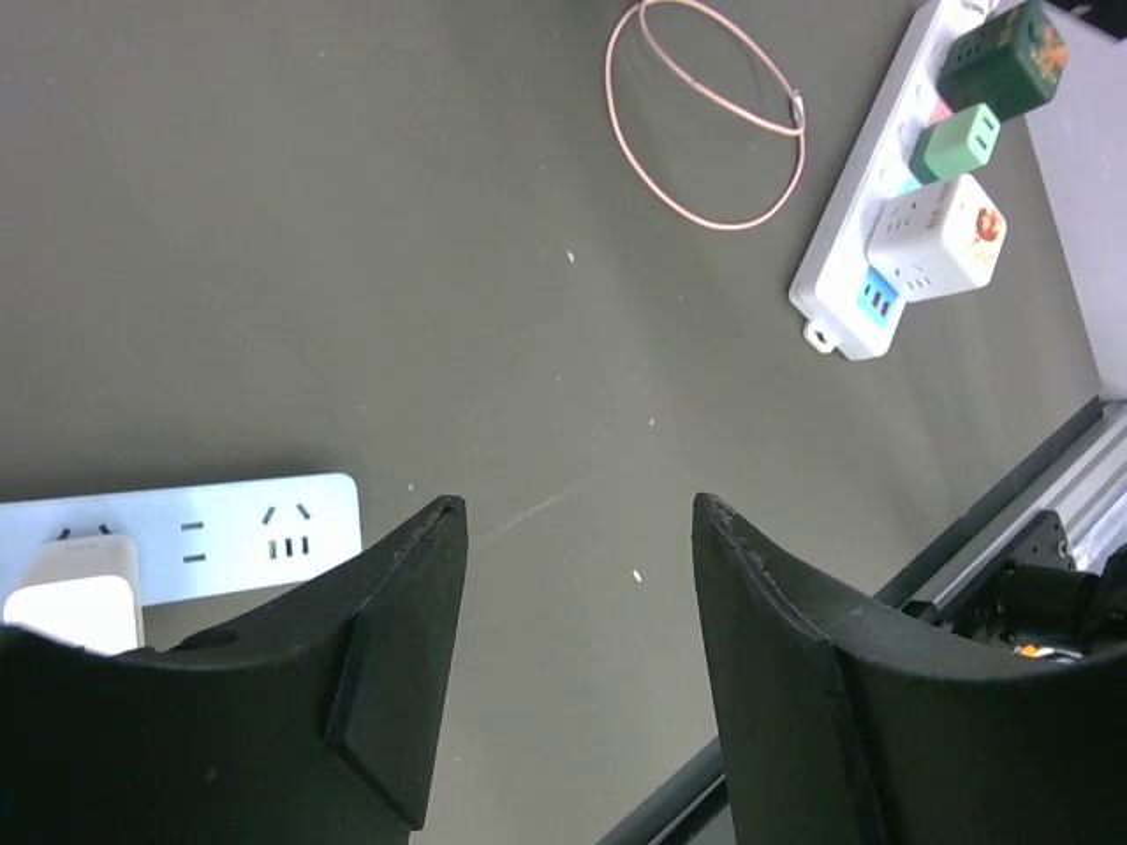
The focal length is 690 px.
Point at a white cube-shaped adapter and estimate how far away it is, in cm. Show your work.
Pixel: (941, 233)
Endpoints: (922, 188), (952, 293)
Span in the image = √((952 - 922)² + (293 - 188)²) = 109 px
Real span ≈ 7.1 cm
Depth = focal length × real span / span in the image = 690 × 7.1 / 109 = 44.9 cm
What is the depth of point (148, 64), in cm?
29.1
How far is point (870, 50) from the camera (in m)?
0.525
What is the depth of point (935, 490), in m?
0.538
